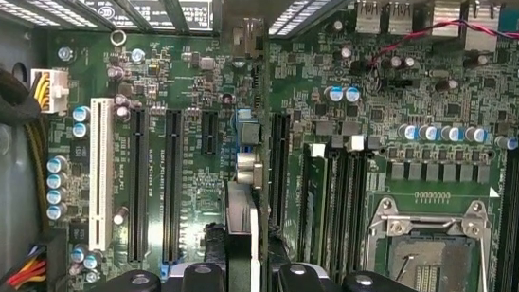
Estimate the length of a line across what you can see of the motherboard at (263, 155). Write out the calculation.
Real size: about 27.4 cm
Edge pixels: (49, 145), (506, 167)
Apparent size = sqrt((506 - 49)^2 + (167 - 145)^2) = 458 px
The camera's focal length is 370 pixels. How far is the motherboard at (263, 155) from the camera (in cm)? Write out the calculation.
Distance = focal length * real size / apparent size = 370 * 27.4 / 458 = 22.1 cm
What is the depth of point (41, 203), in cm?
21.7
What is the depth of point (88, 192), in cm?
21.9
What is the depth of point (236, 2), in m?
0.131
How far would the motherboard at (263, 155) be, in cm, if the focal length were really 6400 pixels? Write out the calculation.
Distance = focal length * real size / apparent size = 6400 * 27.4 / 458 = 382.9 cm
